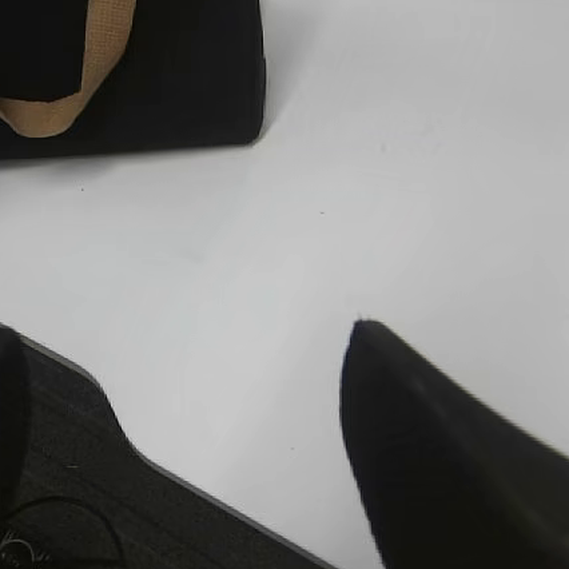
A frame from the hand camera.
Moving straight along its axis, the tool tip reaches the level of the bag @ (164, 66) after 0.267 metres.
